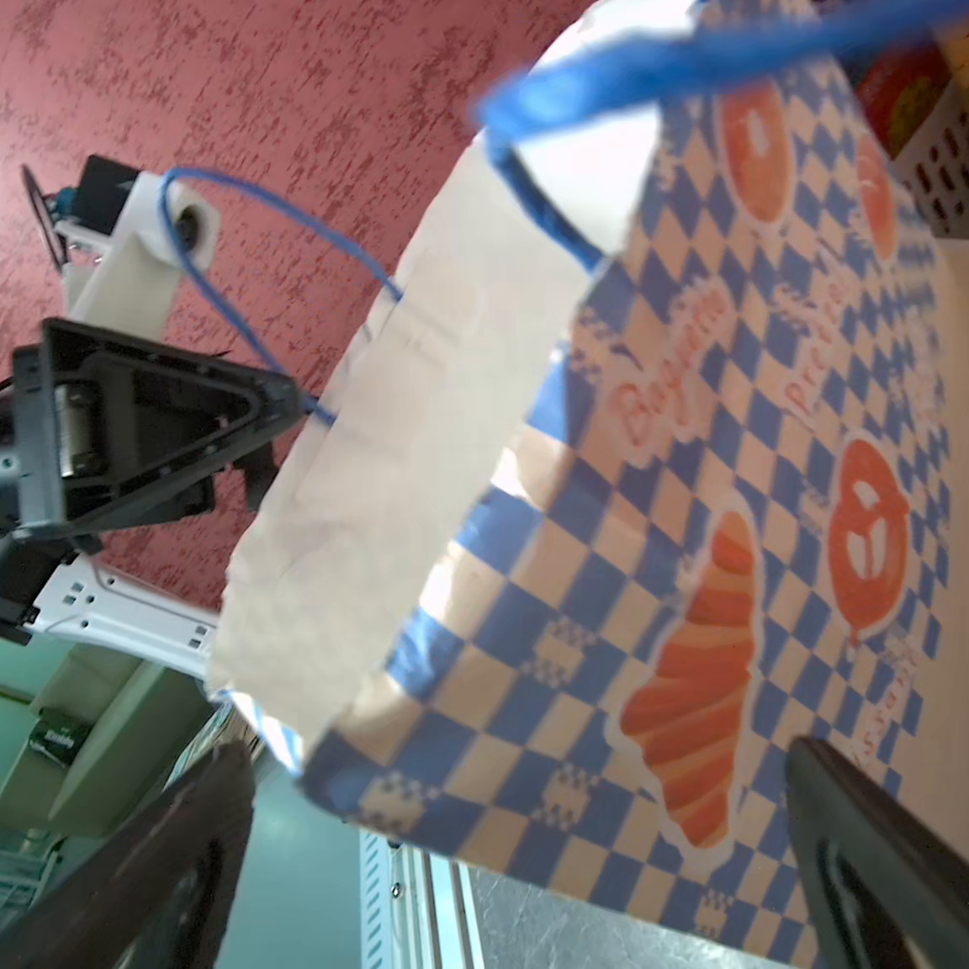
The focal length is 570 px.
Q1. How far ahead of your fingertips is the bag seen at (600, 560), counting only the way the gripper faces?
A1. 3.1 cm

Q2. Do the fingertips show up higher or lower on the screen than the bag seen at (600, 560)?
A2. lower

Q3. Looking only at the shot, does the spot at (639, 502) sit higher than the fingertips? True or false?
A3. true

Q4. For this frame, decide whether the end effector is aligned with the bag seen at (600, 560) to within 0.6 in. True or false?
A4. false

